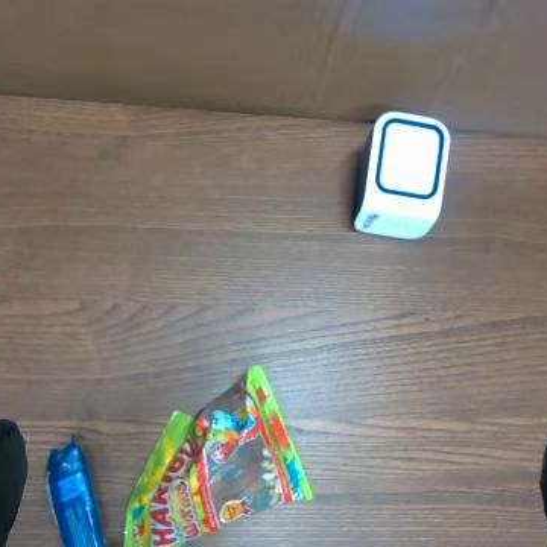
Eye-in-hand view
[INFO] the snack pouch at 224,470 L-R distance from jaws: left by 5.1cm
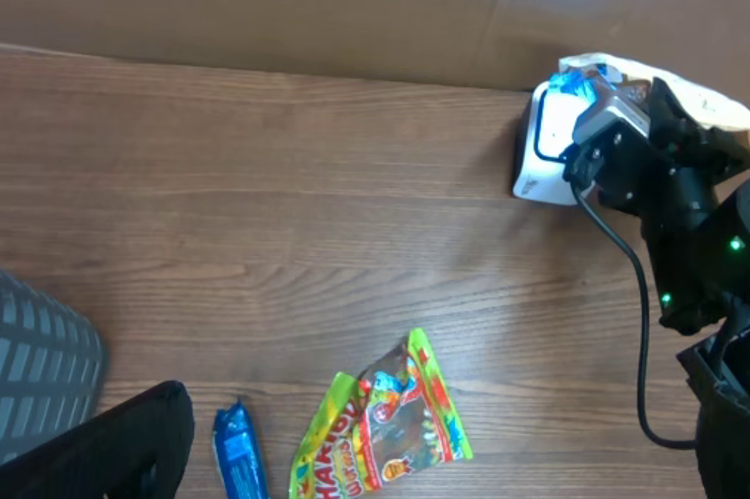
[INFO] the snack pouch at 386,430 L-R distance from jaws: left by 5.1cm
